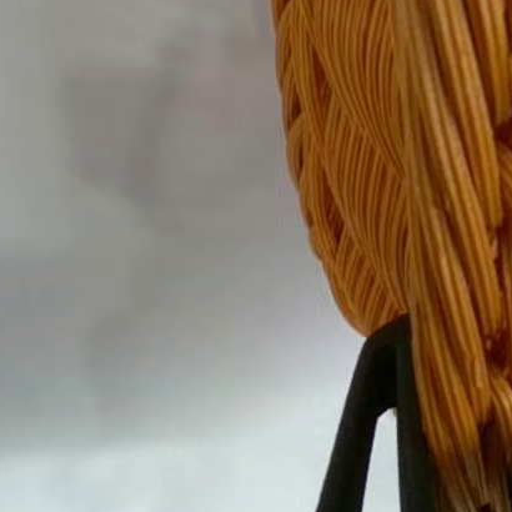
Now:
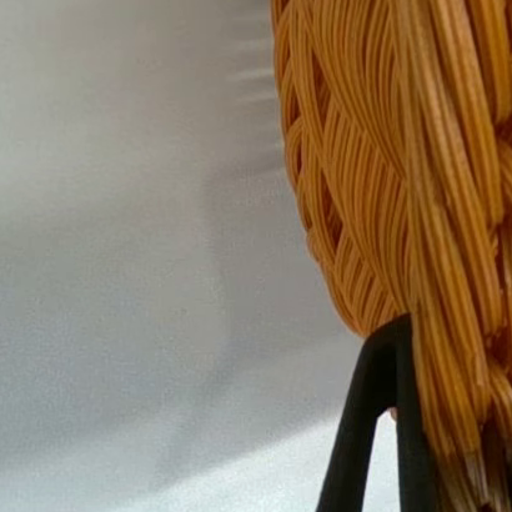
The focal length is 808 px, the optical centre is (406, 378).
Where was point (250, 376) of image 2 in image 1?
hidden
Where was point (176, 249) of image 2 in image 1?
hidden
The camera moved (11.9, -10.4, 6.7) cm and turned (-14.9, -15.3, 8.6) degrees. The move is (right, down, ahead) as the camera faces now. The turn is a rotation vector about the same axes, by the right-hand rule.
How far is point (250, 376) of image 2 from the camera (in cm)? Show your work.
Same point in image 1: hidden, so can't triangulate
Estimated depth ≈ 21.4 cm
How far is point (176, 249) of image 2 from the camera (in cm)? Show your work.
Same point in image 1: hidden, so can't triangulate
Estimated depth ≈ 18.1 cm
